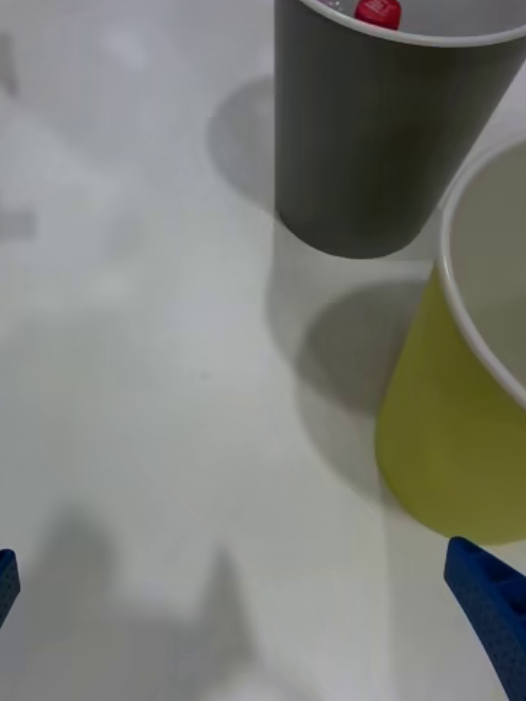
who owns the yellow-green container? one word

Unknown

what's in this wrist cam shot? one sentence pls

Two round, open-topped containers, one dark gray with a small red item inside and one yellow-green, stand on a glossy white surface, with blue gripper fingertips at the bottom edges.

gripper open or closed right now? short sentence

The gripper is open.

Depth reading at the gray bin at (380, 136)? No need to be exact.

approximately 43 centimeters

